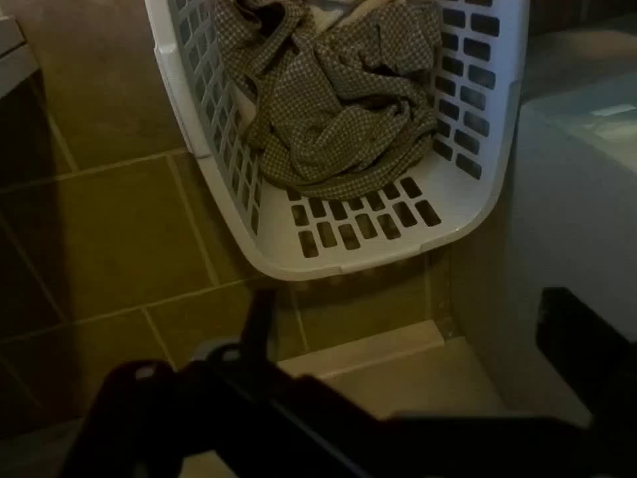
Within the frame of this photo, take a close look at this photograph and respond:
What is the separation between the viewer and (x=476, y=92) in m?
0.69

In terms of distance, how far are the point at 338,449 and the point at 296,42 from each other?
2.354 feet

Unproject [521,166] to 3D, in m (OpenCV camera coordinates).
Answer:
(0.288, -0.102, 0.691)

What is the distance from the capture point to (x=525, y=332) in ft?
2.73

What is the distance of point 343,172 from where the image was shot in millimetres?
826

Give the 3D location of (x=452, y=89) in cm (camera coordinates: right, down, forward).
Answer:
(20.7, -23.0, 75.1)

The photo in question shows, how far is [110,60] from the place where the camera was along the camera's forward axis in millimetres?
744

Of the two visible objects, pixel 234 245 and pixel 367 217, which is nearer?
pixel 367 217

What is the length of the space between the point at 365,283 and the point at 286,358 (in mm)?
279

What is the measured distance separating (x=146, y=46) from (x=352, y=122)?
0.33 metres

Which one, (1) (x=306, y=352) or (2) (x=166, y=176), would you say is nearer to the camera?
(2) (x=166, y=176)

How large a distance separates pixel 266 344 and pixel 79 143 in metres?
0.80

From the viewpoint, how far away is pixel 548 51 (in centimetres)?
81.0

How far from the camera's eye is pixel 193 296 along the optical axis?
1026mm

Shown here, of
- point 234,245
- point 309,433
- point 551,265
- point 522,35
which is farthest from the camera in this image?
point 234,245

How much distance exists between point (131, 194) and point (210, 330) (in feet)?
1.21

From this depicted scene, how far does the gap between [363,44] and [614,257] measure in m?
0.45

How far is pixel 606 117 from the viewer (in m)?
0.58

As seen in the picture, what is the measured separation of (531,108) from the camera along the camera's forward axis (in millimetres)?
640

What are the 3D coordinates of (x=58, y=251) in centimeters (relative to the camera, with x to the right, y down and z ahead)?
(-48.4, 2.3, 90.7)

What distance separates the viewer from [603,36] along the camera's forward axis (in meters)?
0.83

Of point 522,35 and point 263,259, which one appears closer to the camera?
point 522,35

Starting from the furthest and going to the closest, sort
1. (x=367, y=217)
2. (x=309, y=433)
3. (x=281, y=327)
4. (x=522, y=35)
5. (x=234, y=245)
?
(x=281, y=327), (x=234, y=245), (x=367, y=217), (x=522, y=35), (x=309, y=433)
